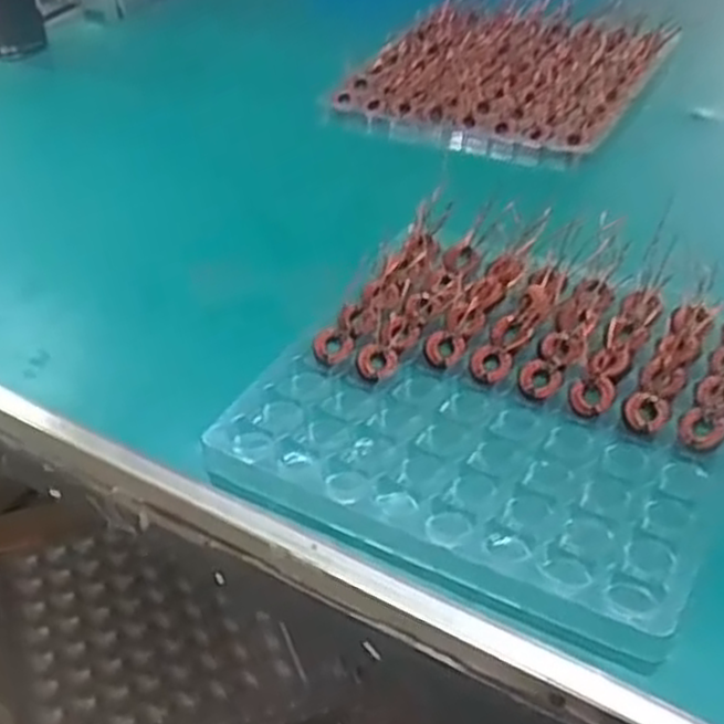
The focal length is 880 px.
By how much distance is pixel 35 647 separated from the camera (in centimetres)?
89.3

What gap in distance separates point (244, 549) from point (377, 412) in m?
0.125

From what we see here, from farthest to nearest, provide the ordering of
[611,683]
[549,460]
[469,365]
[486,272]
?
[486,272] → [469,365] → [549,460] → [611,683]

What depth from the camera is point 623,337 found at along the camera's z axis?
0.599 meters

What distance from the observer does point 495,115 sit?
851mm

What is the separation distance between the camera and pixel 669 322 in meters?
0.603

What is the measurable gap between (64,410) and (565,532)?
0.335 meters

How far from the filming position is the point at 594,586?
0.464 m

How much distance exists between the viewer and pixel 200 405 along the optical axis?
1.922 ft

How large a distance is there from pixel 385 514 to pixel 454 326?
172 millimetres

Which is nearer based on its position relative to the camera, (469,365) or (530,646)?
(530,646)

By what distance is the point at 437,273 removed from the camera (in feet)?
2.175

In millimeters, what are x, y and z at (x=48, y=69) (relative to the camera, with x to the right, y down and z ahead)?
(-373, -346, 1047)

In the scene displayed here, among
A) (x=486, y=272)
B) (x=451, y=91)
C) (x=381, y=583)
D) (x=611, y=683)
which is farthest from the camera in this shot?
(x=451, y=91)

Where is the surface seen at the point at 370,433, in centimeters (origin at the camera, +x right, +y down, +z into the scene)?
(0.5, 4.5, 54.9)

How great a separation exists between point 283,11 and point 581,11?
355 millimetres

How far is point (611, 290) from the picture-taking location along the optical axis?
0.628 m

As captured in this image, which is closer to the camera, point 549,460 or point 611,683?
point 611,683

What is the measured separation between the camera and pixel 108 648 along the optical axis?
2.947ft

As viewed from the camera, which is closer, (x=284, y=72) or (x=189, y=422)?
(x=189, y=422)

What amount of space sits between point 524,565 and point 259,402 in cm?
19.8

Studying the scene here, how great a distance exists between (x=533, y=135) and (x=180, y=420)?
1.447 feet

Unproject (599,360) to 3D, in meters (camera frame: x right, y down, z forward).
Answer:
(0.153, 0.000, 0.586)
